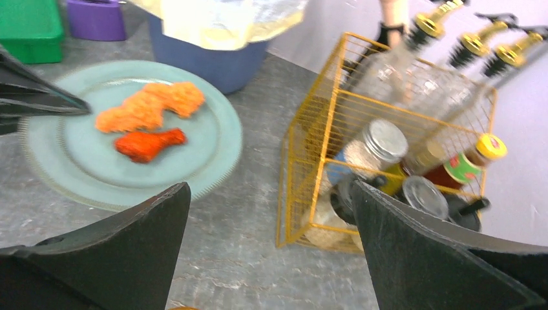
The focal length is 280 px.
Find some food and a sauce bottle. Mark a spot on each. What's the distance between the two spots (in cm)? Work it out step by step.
Food: pixel (139, 145), depth: about 27.8 cm
Sauce bottle: pixel (457, 171), depth: about 38.1 cm
Difference across the image: about 38.9 cm
Depth difference = 38.1 - 27.8 = 10.3 cm
Distance = sqrt(difference across the image^2 + depth difference^2) = sqrt(38.9^2 + 10.3^2) = 40.2 cm
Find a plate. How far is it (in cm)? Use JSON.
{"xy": [75, 159], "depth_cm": 26.8}
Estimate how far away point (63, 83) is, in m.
0.313
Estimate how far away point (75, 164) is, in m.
0.263
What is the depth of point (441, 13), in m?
0.289
